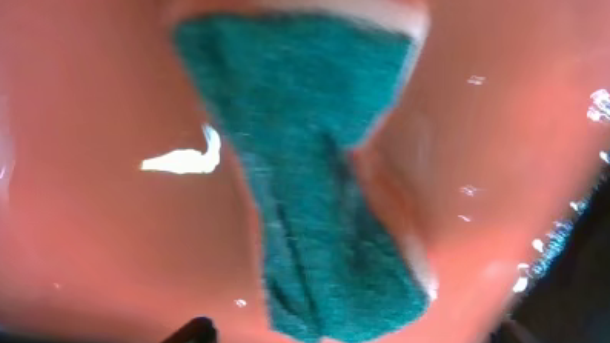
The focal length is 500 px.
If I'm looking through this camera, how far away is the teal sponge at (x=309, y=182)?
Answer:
around 129 millimetres
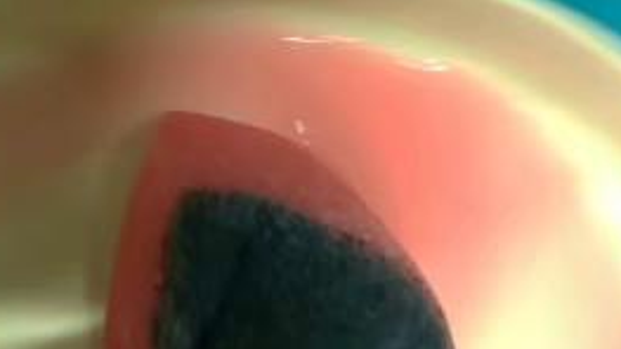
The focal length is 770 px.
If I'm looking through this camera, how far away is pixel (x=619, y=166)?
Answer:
around 129 millimetres
